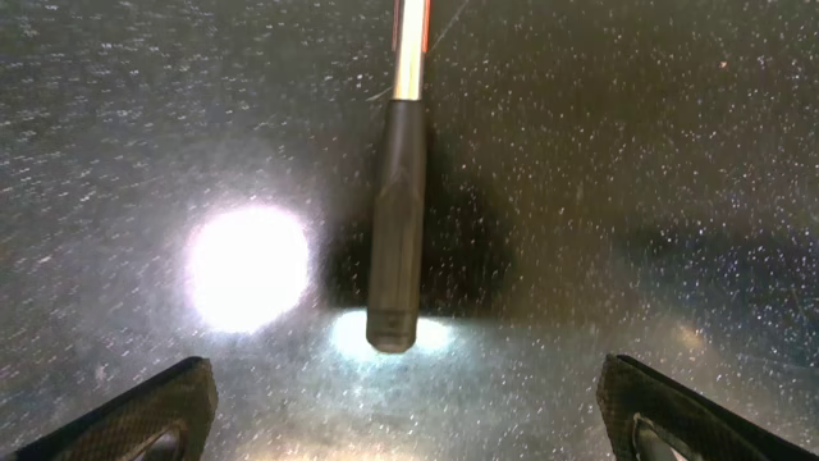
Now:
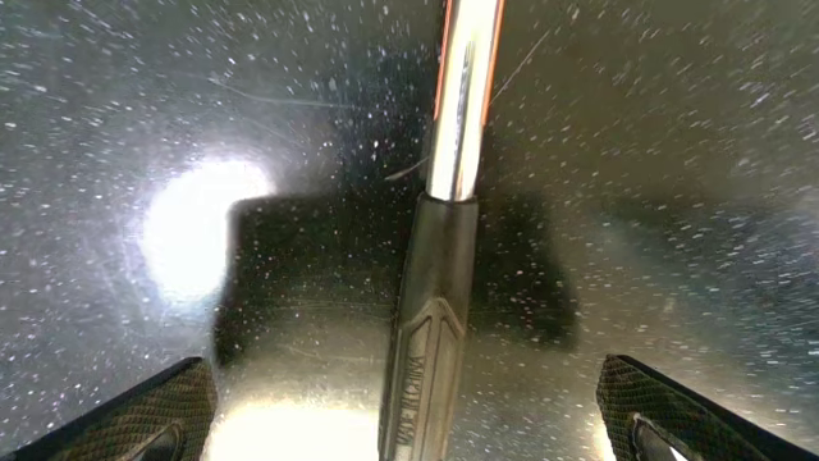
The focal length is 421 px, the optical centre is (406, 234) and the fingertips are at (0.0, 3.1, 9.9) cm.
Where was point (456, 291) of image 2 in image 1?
[414, 163]
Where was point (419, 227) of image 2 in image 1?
[388, 122]
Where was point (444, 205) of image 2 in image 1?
[403, 102]
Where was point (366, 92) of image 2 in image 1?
[352, 43]
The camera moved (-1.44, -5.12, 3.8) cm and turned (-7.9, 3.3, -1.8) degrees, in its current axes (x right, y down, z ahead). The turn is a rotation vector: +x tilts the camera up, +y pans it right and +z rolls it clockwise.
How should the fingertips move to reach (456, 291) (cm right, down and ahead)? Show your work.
In image 1: (414, 163)
Lens distortion: small
With the camera's turn undone = (414, 163) rotated by (7.9, -3.3, 1.8) degrees = (393, 101)
Disparity in y = 101 - 291 = -190 px
Pixels from centre = 101 - 234 = -133 px
Depth = (focal length * move down - pixels from centre * move ahead) / disparity = (421 * (-5.12) - (-133) * 3.8) / (-190) = (-2155.52 - (-505.4)) / (-190) = -1650.12 / (-190) = 8.7 cm
Right of the camera = (x - centre x) * depth / focal length = (456 - 406) * 8.7 / 421 = 1.0 cm
Down from the camera = (y - centre y) * depth / focal length = (291 - 234) * 8.7 / 421 = 1.2 cm
Offset = (right, down, depth) - fingertips = (1.0, 1.2, 8.7) - (0.0, 3.1, 9.9) = (1.0, -1.9, -1.2) cm
Between the fingers? no
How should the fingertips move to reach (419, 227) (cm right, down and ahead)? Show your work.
In image 1: (388, 122)
Lens distortion: small
With the camera's turn undone = (388, 122) rotated by (7.9, -3.3, 1.8) degrees = (367, 56)
Disparity in y = 56 - 227 = -171 px
Pixels from centre = 56 - 234 = -178 px
Depth = (focal length * move down - pixels from centre * move ahead) / disparity = (421 * (-5.12) - (-178) * 3.8) / (-171) = (-2155.52 - (-676.4)) / (-171) = -1479.12 / (-171) = 8.6 cm
Right of the camera = (x - centre x) * depth / focal length = (419 - 406) * 8.6 / 421 = 0.3 cm
Down from the camera = (y - centre y) * depth / focal length = (227 - 234) * 8.6 / 421 = -0.1 cm
Offset = (right, down, depth) - fingertips = (0.3, -0.1, 8.6) - (0.0, 3.1, 9.9) = (0.3, -3.2, -1.3) cm
Between the fingers? no
